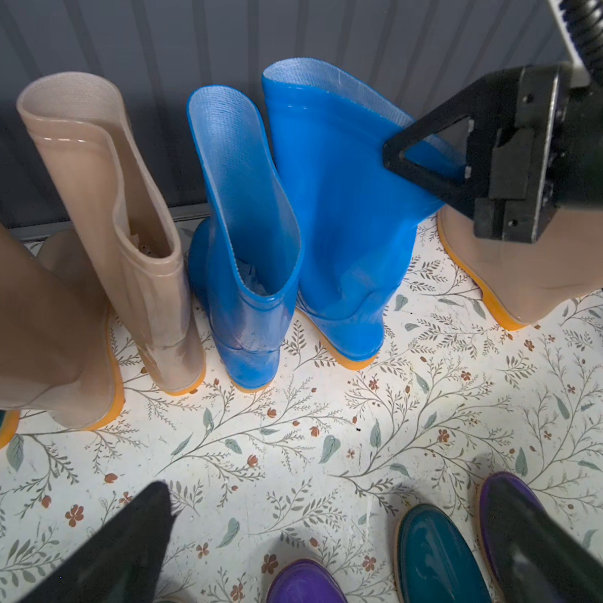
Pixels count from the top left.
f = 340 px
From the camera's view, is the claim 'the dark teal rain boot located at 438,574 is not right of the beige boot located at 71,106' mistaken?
yes

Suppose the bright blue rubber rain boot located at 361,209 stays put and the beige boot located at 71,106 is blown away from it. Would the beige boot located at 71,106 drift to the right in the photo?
no

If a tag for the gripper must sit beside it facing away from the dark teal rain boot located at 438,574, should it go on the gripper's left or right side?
left

